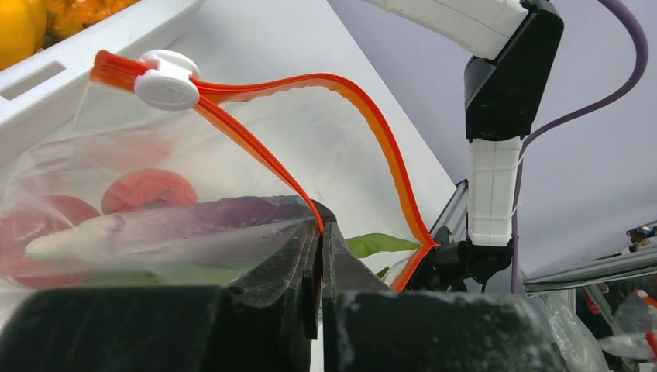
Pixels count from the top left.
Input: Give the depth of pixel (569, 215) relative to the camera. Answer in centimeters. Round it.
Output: 76 centimeters or so.
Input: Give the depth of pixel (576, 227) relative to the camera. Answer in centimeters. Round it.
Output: 77 centimeters or so.
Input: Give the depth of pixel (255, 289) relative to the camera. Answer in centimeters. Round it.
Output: 7 centimeters or so.
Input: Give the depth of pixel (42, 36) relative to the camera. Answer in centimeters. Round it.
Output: 28 centimeters or so.
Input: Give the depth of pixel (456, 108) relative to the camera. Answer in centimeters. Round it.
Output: 77 centimeters or so.
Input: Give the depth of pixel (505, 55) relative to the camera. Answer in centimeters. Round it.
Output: 31 centimeters or so.
